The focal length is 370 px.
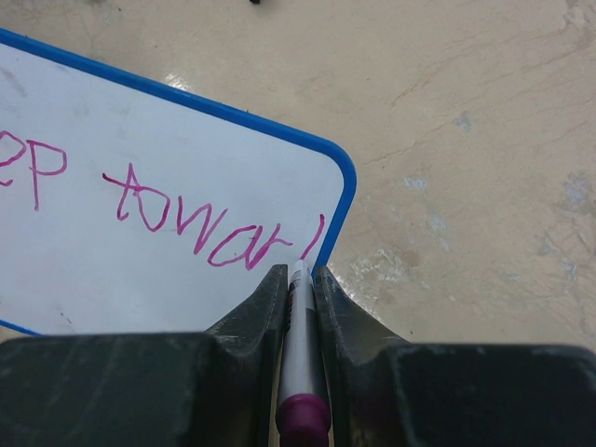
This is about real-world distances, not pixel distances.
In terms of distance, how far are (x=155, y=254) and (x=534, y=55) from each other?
34.7 cm

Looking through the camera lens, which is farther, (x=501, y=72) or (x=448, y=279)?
(x=501, y=72)

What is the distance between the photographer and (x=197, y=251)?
212mm

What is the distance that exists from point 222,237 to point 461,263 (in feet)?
0.629

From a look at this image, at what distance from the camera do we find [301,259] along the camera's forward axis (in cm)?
19.4

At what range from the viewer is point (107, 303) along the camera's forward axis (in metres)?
0.245

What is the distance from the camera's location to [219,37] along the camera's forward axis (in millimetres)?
314

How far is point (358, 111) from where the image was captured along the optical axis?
12.04 inches

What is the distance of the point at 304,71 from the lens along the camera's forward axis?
31.0cm

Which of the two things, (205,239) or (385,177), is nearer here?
(205,239)

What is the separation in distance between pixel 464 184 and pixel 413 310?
0.362 ft

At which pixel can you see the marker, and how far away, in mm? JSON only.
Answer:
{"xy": [300, 373], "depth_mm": 85}

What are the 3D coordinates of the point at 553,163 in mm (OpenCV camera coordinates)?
(207, -55, 302)

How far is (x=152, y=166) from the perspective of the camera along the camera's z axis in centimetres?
19.1

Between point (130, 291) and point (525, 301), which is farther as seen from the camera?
point (525, 301)

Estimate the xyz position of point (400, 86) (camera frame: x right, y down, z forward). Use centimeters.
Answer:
(8.1, -12.1, 30.9)

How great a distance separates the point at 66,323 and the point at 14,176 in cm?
10.7

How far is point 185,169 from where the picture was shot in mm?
189
